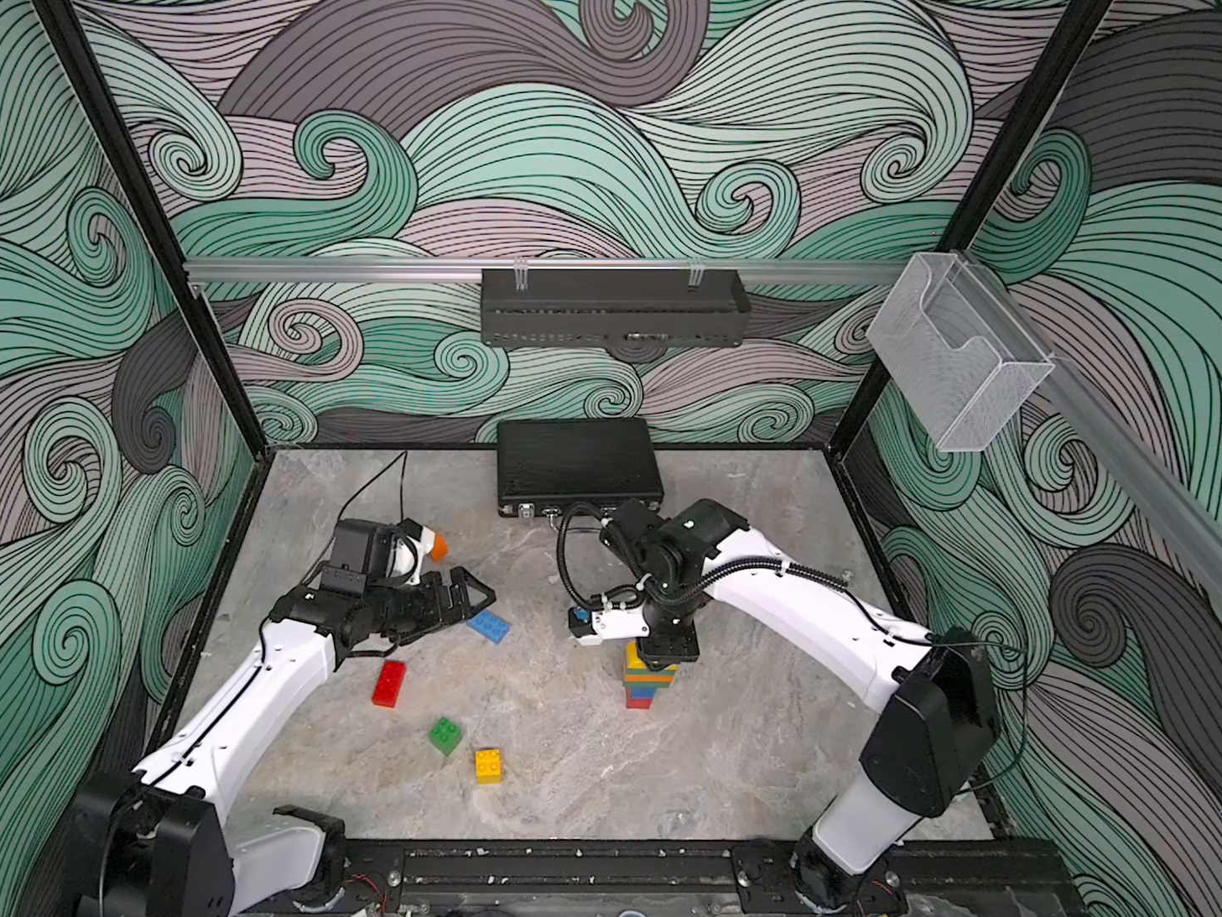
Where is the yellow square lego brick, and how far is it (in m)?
(488, 763), 0.807 m
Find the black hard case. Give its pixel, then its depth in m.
(541, 466), 1.134 m
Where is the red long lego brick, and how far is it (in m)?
(392, 674), 0.909 m
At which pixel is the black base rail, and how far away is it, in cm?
(677, 862), 76.9 cm
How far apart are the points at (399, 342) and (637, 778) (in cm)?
81.2
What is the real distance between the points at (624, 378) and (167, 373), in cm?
78.9
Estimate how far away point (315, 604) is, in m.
0.595
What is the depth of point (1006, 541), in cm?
85.8
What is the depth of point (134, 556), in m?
0.892
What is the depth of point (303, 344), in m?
1.103
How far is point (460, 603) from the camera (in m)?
0.715
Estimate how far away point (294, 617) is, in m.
0.576
